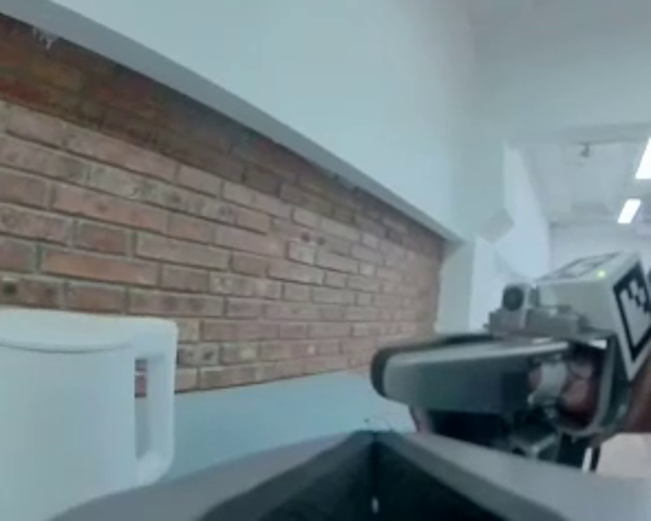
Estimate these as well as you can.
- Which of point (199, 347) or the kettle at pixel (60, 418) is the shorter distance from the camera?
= kettle at pixel (60, 418)
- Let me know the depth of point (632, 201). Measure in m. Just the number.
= 3.414
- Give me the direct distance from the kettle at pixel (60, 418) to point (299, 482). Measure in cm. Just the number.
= 22.9
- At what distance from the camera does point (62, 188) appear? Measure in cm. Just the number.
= 54.4
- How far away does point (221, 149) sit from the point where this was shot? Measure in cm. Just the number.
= 80.2
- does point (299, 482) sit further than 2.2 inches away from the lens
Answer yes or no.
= Yes.
